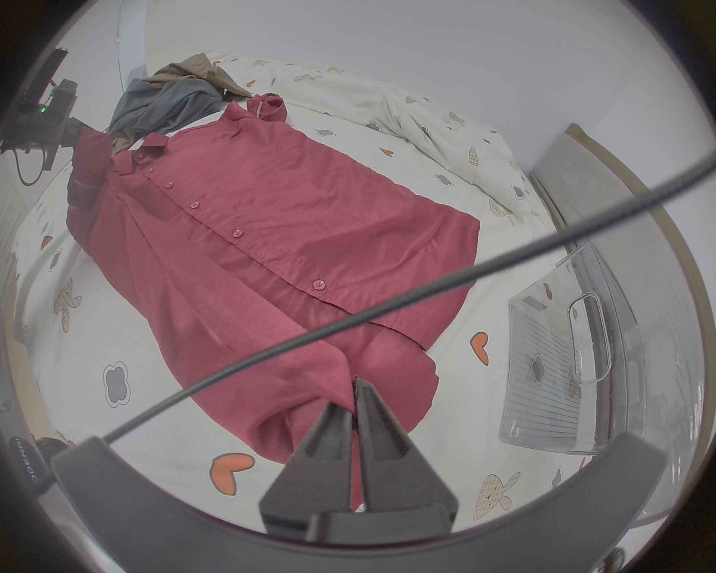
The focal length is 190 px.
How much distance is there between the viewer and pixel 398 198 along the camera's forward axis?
0.273 metres

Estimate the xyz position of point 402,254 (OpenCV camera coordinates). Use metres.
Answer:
(0.053, -0.039, 0.226)

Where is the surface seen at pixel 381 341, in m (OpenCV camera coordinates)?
(0.020, 0.045, 0.155)

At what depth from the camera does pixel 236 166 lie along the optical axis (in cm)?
24.1

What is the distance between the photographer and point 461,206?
0.334 metres

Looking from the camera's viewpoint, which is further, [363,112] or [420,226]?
[363,112]

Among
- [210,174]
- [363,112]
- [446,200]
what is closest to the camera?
[210,174]

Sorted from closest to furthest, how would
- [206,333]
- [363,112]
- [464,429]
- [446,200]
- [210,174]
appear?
[206,333], [464,429], [210,174], [446,200], [363,112]

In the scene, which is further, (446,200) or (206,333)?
(446,200)

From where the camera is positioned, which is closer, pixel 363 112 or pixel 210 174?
pixel 210 174

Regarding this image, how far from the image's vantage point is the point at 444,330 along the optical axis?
20.2 cm

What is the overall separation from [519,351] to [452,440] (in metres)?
0.162

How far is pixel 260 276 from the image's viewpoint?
17.4 centimetres

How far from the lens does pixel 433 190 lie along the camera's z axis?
33.4 cm

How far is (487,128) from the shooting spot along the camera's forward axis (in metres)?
0.602

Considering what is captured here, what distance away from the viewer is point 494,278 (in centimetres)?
26.1

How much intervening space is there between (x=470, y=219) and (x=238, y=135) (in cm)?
44.8

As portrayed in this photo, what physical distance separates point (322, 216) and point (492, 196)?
0.434 m

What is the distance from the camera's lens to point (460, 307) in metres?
0.205

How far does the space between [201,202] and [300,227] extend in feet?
0.482

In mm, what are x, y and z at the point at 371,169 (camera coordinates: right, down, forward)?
(26, -211, 315)

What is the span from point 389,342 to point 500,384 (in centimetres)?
17.2

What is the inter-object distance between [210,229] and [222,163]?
150 mm
